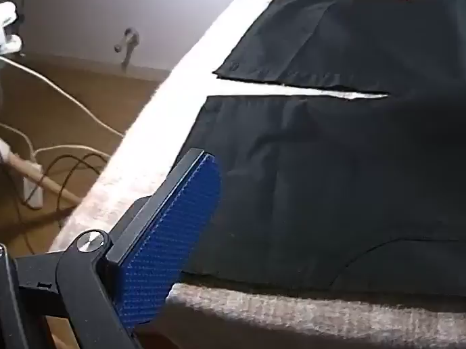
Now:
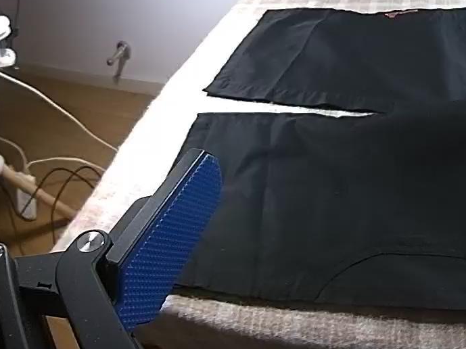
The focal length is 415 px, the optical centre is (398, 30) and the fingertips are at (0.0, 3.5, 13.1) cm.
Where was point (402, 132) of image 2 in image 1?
[419, 113]
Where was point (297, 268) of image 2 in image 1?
[310, 254]
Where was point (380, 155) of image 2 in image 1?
[396, 137]
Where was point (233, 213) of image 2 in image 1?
[244, 197]
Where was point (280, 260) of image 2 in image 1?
[291, 246]
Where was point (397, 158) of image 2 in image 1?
[414, 140]
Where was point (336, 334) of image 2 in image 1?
[351, 323]
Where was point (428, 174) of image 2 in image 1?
[446, 156]
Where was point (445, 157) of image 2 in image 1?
[463, 139]
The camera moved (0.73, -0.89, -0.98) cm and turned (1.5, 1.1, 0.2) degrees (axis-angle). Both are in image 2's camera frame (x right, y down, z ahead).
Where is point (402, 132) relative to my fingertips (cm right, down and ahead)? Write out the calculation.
Match in image 1: (419, 113)
Lens distortion: small
Corrected for the turn = (419, 113) rotated by (-1.5, -1.1, -0.2) degrees = (411, 124)
Parallax in x = 411 - 402 = 9 px, too small to triangulate
Depth ≈ 33.6 cm
Right of the camera ≈ 0.4 cm
Down from the camera ≈ 8.4 cm
Offset = (right, down, depth) - fingertips = (0.4, 8.4, 33.6) - (0.0, 3.5, 13.1) = (0.4, 4.9, 20.5) cm
Between the fingers? no
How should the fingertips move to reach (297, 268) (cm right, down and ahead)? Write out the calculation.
Match in image 1: (310, 254)
Lens distortion: too large to triangulate
Depth ≈ 24.3 cm
Right of the camera ≈ -6.9 cm
Down from the camera ≈ 16.2 cm
Offset = (right, down, depth) - fingertips = (-6.9, 16.2, 24.3) - (0.0, 3.5, 13.1) = (-6.9, 12.7, 11.2) cm
Between the fingers? no
